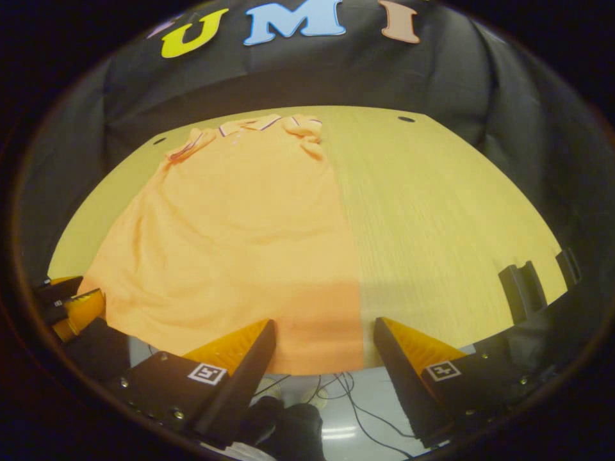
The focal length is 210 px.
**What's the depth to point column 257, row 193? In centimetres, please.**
I'd estimate 26.0 centimetres.

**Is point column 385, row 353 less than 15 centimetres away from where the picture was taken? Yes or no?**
yes

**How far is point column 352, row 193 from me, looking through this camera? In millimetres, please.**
Somewhere near 251 millimetres.

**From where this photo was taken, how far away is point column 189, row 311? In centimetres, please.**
That's 15.3 centimetres.

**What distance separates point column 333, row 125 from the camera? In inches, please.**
The depth is 16.8 inches.

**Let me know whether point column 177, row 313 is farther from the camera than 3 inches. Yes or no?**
yes

